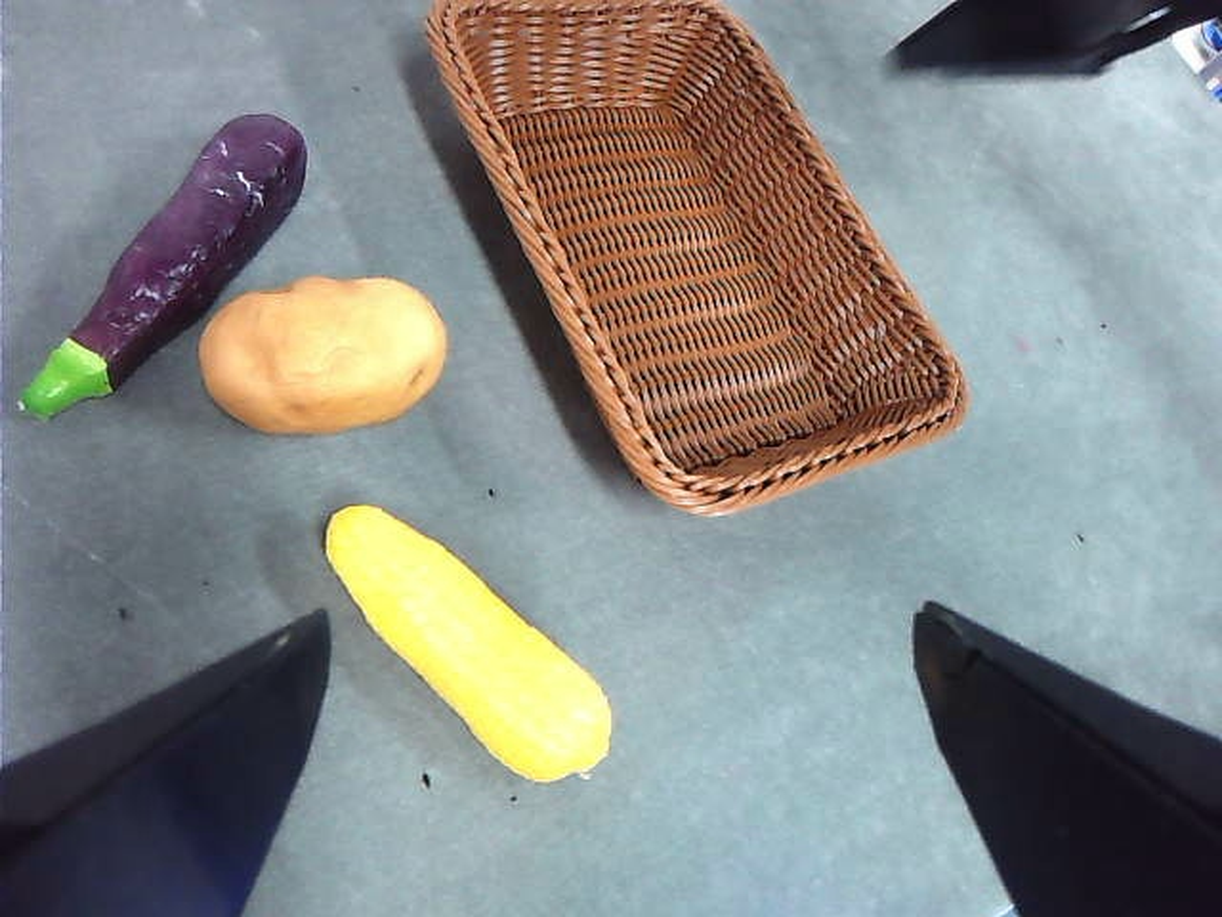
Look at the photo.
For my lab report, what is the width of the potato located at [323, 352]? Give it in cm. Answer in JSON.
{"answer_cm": 6.1}

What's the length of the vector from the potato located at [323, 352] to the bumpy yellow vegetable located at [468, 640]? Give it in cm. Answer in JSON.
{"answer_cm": 12.2}

